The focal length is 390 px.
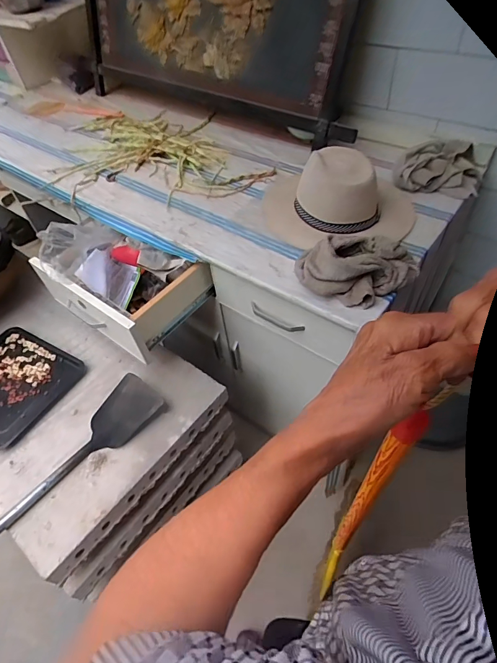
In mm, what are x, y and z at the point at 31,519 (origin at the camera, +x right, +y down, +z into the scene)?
(-409, 354, 728)

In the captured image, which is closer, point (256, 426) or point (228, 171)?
point (228, 171)

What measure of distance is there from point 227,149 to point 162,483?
89.4cm

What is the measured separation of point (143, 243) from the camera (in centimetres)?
89.8

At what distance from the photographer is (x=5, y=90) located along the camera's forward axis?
60.21 inches

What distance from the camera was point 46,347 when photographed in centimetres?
99.7

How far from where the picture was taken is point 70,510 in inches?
29.08

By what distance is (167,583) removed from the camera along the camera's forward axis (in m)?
0.208

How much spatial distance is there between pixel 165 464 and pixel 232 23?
111.8 cm

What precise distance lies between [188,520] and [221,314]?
78.5 cm

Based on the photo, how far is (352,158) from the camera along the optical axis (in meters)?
0.811

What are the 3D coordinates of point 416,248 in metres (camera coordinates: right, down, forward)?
(0.348, -0.172, 0.799)

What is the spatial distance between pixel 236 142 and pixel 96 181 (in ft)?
1.346

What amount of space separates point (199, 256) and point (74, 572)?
66.6 centimetres

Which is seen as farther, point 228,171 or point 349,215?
point 228,171

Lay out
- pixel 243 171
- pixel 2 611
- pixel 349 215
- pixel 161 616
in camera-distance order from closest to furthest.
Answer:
1. pixel 161 616
2. pixel 349 215
3. pixel 243 171
4. pixel 2 611

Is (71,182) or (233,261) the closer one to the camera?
(233,261)

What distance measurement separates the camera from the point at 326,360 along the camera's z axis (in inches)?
32.22

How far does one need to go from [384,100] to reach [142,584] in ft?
3.906

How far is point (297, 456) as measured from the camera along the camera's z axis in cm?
22.3

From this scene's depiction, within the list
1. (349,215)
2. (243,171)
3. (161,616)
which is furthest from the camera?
(243,171)

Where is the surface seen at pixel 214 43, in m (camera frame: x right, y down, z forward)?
(-0.095, -0.801, 1.073)

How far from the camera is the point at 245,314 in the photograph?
0.915 m
